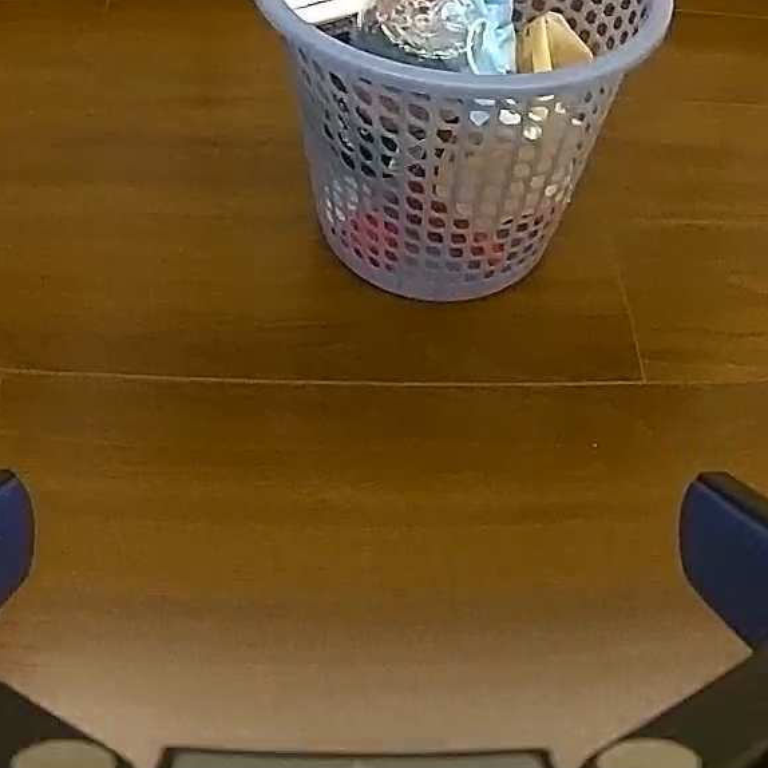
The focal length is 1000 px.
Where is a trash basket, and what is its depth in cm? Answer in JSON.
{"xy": [462, 101], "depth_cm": 49.1}
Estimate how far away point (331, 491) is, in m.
0.543
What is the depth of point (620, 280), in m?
0.661
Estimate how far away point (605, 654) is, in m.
0.475
